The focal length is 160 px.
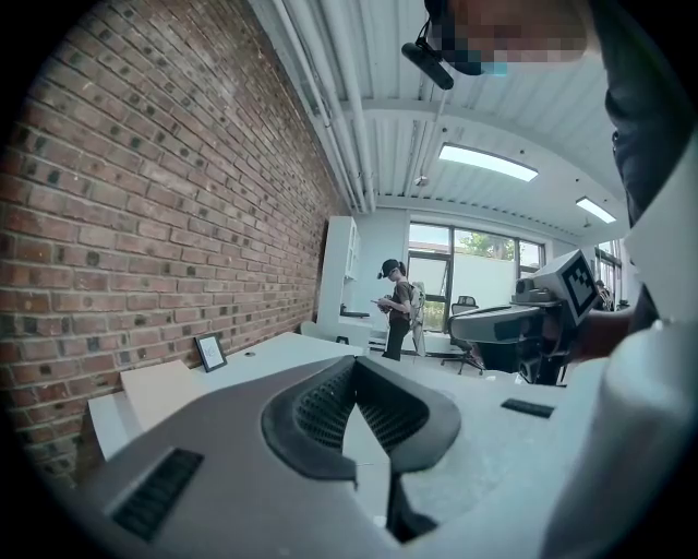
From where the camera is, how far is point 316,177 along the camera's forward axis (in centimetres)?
143.7

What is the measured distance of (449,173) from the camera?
199.6 centimetres

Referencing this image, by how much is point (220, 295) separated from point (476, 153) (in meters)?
2.27

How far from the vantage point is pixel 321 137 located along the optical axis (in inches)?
51.04

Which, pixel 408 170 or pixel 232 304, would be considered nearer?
pixel 232 304

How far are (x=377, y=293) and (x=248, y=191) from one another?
252.0 centimetres

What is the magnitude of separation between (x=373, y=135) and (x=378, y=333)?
2358 millimetres

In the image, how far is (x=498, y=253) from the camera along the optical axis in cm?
294.5

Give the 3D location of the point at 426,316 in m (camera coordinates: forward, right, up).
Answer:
(3.142, 1.514, -0.769)

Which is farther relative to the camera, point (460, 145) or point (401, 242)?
point (401, 242)

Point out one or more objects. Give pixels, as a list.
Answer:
- brick wall (143,217)

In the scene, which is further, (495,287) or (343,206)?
(495,287)

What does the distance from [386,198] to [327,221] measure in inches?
64.24

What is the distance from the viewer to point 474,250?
9.950 ft

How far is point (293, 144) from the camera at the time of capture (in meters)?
0.97

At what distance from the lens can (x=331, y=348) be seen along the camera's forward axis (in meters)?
1.02

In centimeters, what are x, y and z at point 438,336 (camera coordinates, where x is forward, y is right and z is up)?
(279.4, 162.2, -110.0)

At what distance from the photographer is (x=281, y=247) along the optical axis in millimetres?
1089
